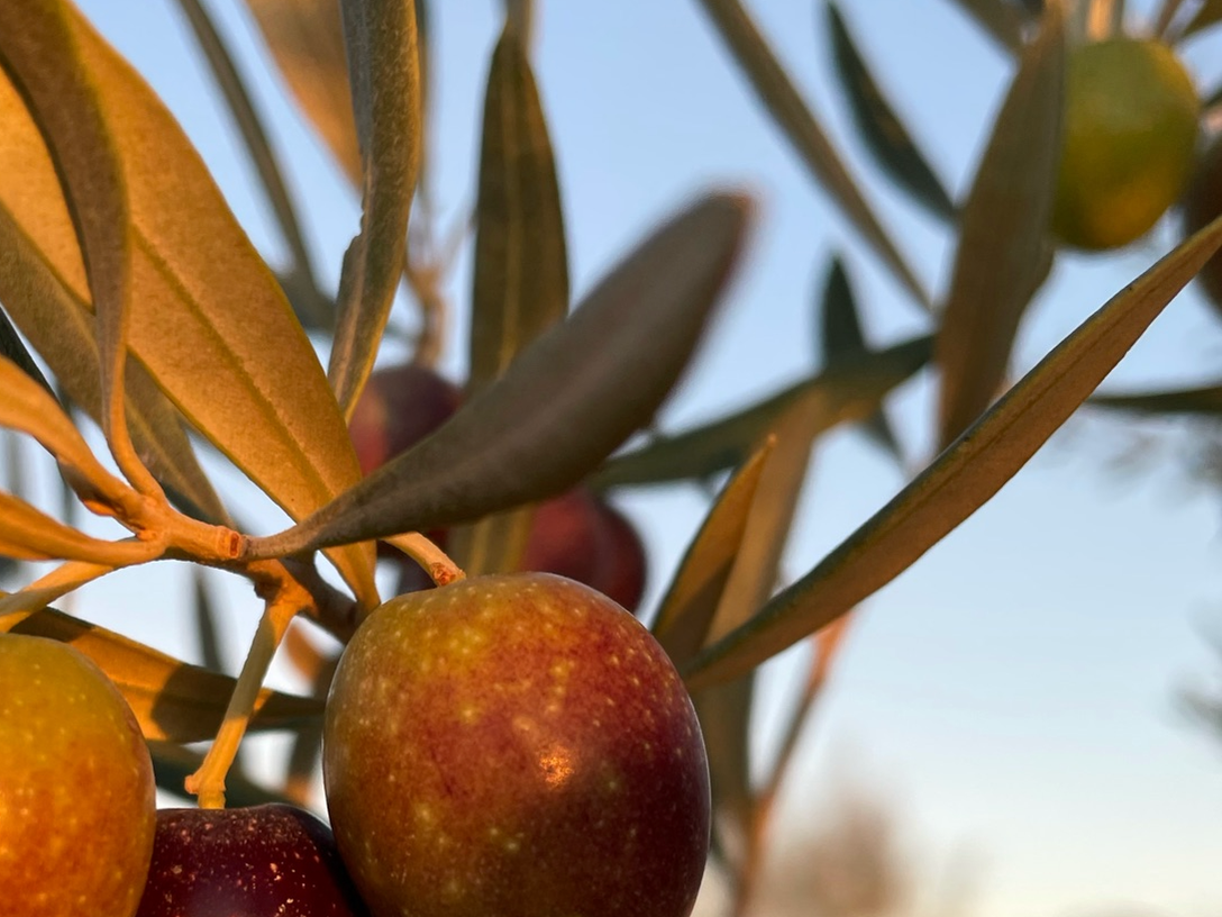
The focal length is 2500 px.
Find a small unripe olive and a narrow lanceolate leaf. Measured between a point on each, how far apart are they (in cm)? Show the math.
Small unripe olive: pixel (1121, 141), depth ≈ 20.6 cm
Narrow lanceolate leaf: pixel (25, 210), depth ≈ 13.8 cm
Difference across the image ≈ 8.4 cm
Depth difference = 20.6 − 13.8 = 6.8 cm
Total distance = √(difference across the image² + depth difference²) = √(8.4² + 6.8²) = 10.8 cm
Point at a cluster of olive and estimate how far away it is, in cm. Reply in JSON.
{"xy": [257, 905], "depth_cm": 14.0}
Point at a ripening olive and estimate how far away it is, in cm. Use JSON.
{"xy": [517, 790], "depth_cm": 13.1}
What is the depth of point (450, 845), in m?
0.132
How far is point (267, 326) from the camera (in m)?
0.136
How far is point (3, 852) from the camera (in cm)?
12.9
